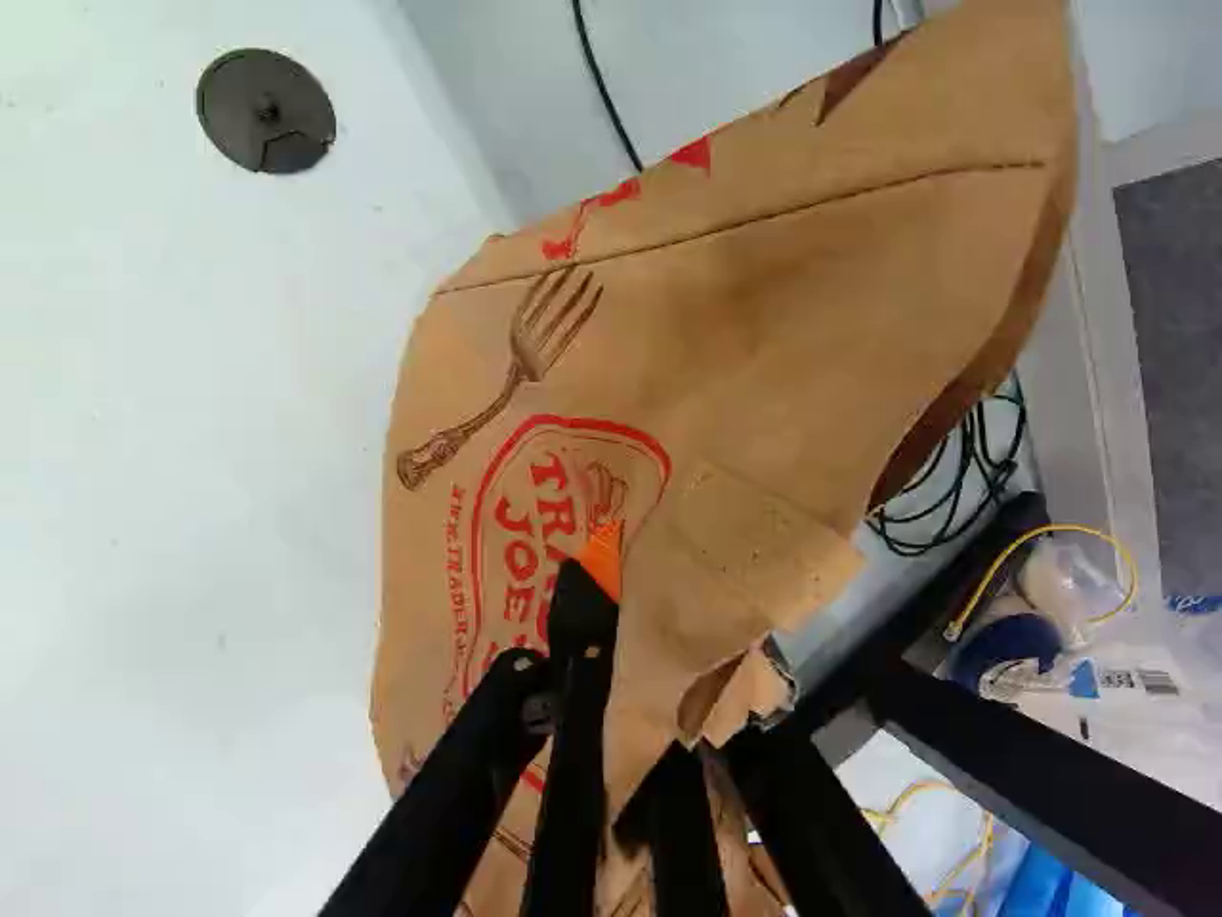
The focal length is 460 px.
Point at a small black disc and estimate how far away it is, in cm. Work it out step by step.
Pixel: (264, 113)
Edge pixels: (266, 50), (266, 170)
Apparent span = 170 - 50 = 120 px
Physical span ≈ 7.3 cm
Depth = focal length * physical span / apparent span = 460 * 7.3 / 120 = 28.0 cm
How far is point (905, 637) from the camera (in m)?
0.53
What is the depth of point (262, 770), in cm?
31.0
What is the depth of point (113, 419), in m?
0.26
